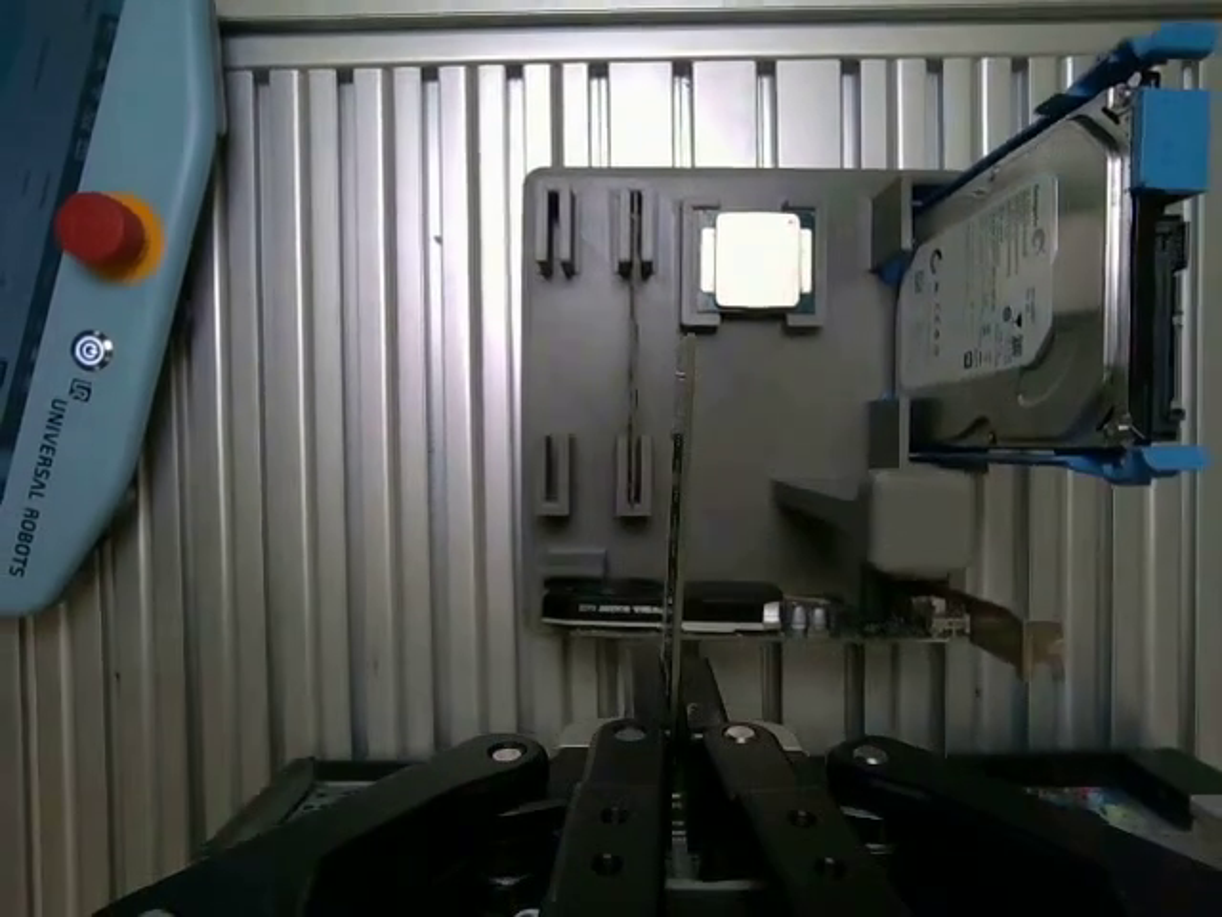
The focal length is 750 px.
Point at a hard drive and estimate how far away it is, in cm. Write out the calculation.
Pixel: (1037, 342)
Edges: (1041, 134), (1041, 446)
Apparent span = 446 - 134 = 312 px
Actual span ≈ 9.7 cm
Distance from the camera = focal length × actual span / apparent span = 750 × 9.7 / 312 = 23.3 cm
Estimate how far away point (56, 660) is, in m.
0.36
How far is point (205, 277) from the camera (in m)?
0.35
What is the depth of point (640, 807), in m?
0.09
